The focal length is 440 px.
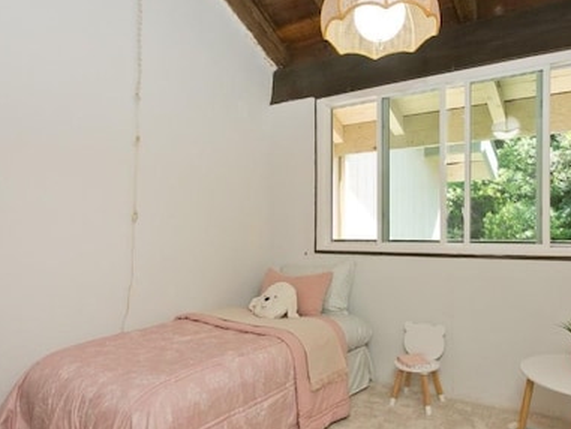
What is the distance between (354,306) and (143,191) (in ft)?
5.69

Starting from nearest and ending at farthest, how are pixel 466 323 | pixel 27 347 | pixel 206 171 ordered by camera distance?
pixel 27 347
pixel 466 323
pixel 206 171

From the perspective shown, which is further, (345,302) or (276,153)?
(276,153)

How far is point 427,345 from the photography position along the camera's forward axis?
9.57 feet

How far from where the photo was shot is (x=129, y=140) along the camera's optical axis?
9.22 feet

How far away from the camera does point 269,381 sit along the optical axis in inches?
84.3

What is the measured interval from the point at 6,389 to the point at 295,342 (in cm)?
143

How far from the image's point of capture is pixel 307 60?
12.2ft

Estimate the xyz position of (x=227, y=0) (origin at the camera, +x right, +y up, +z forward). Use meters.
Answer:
(-0.43, 1.64, 3.50)

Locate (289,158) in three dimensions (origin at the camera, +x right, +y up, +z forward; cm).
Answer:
(5, 48, 381)

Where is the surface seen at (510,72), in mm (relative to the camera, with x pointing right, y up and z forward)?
(1468, 919, 2773)

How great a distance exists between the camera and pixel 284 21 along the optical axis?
11.8ft

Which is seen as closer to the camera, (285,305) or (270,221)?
(285,305)

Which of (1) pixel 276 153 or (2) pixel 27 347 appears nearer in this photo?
(2) pixel 27 347

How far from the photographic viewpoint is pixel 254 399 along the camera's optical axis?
2038 millimetres

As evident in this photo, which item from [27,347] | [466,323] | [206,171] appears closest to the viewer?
[27,347]

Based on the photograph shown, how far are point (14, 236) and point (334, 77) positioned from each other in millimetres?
2434

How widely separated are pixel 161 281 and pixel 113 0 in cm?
174

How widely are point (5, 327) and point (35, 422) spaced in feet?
1.66

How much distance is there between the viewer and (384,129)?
11.2 ft

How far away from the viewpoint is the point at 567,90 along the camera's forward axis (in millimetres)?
2639

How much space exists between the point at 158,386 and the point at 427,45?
272 cm

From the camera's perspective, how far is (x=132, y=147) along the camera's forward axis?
283cm
